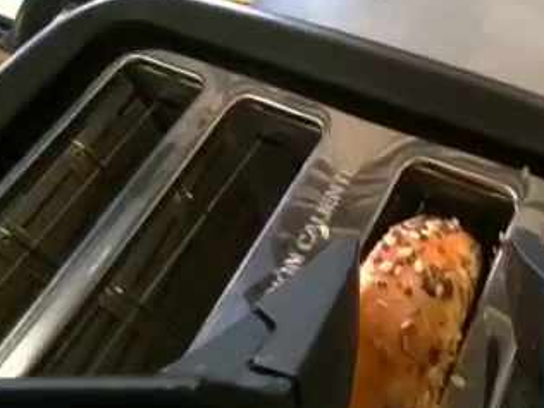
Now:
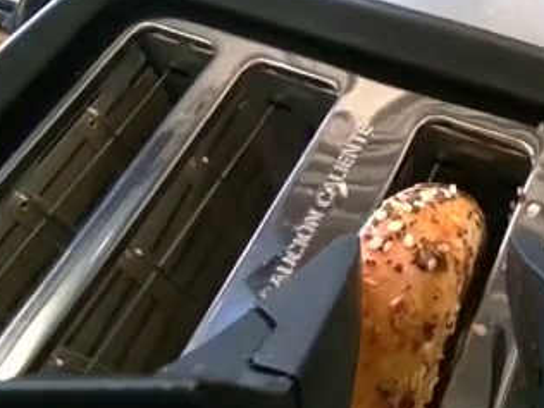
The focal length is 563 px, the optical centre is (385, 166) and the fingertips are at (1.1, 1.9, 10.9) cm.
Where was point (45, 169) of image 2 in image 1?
[30, 201]
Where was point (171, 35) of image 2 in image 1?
[159, 68]
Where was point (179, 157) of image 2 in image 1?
[168, 188]
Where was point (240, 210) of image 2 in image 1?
[223, 246]
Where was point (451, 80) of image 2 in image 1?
[438, 121]
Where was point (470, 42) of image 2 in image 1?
[458, 84]
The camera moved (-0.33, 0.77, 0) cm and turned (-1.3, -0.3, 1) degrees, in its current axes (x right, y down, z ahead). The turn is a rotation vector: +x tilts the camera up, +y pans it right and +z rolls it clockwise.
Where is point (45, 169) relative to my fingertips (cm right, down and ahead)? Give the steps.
Same point in image 1: (30, 201)
Lens distortion: small
Without the rotation = (30, 201) rotated by (1.3, 0.3, -1) degrees = (35, 194)
Shift in y = 194 - 169 = 25 px
Pixels from centre = 194 - 166 = 28 px
Depth = (focal length · move down - pixels from centre · move ahead) / shift = (563 · 0.77 - 28 · 0) / 25 = (433.51 - 0) / 25 = 433.51 / 25 = 17.3 cm
Right of the camera = (x - centre x) · depth / focal length = (45 - 385) · 17.3 / 563 = -10.4 cm
Down from the camera = (y - centre y) · depth / focal length = (169 - 166) · 17.3 / 563 = 0.1 cm
From the fingertips = (right, down, depth) - fingertips = (-10.4, 0.1, 17.3) - (1.1, 1.9, 10.9) = (-11.5, -1.8, 6.4) cm
Is that point where the fingertips would close? no
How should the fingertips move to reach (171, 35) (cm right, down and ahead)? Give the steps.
Same point in image 1: (159, 68)
Lens distortion: small
Without the rotation = (159, 68) rotated by (1.3, 0.3, -1) degrees = (160, 59)
Shift in y = 59 - 35 = 24 px
Pixels from centre = 59 - 166 = -107 px
Depth = (focal length · move down - pixels from centre · move ahead) / shift = (563 · 0.77 - (-107) · 0) / 24 = (433.51 - 0) / 24 = 433.51 / 24 = 18.1 cm
Right of the camera = (x - centre x) · depth / focal length = (171 - 385) · 18.1 / 563 = -6.9 cm
Down from the camera = (y - centre y) · depth / focal length = (35 - 166) · 18.1 / 563 = -4.2 cm
From the fingertips = (right, down, depth) - fingertips = (-6.9, -4.2, 18.1) - (1.1, 1.9, 10.9) = (-8.0, -6.1, 7.2) cm
Is that point where the fingertips would close? no
